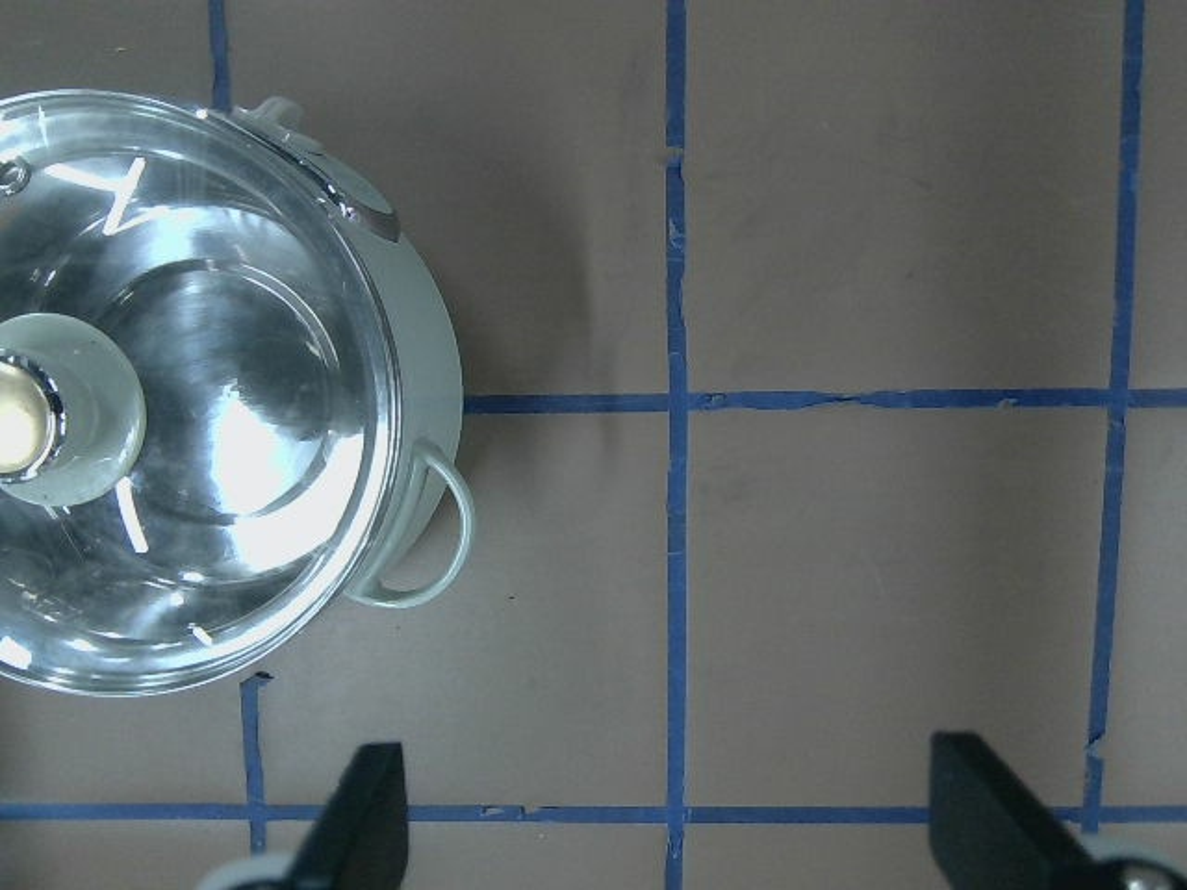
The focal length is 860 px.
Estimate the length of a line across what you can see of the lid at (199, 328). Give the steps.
Real size ≈ 23.3 cm
Endpoints: (199, 110), (199, 681)
Size in pixels = 681 − 110 = 571 px
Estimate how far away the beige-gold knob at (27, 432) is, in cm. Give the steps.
Real size ≈ 3.2 cm
Endpoints: (27, 373), (27, 470)
Size in pixels = 470 − 373 = 97 px
Depth = focal length × real size / size in pixels = 860 × 3.2 / 97 = 28.4 cm
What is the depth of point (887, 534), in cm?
47.2
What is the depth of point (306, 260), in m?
0.381
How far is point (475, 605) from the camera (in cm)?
48.3
